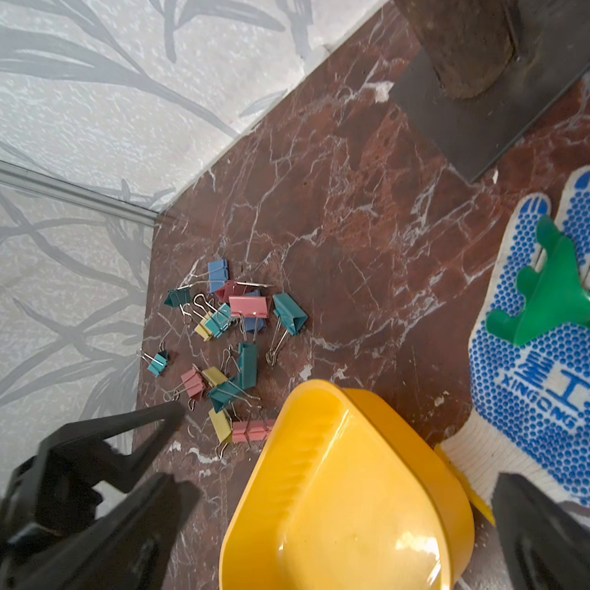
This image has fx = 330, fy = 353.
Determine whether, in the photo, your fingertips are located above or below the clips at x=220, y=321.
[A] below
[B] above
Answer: [A] below
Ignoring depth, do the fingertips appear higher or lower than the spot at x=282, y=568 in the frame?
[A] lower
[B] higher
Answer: [B] higher
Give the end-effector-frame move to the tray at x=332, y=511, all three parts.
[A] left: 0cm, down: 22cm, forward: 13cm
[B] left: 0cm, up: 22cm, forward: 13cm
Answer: [A] left: 0cm, down: 22cm, forward: 13cm
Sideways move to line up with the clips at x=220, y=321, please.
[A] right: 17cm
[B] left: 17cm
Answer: [B] left: 17cm
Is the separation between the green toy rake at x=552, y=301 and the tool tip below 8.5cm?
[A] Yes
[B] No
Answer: [B] No
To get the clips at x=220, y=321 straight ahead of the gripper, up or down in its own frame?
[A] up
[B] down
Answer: [B] down
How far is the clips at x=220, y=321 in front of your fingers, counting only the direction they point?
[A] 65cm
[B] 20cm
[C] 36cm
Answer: [C] 36cm
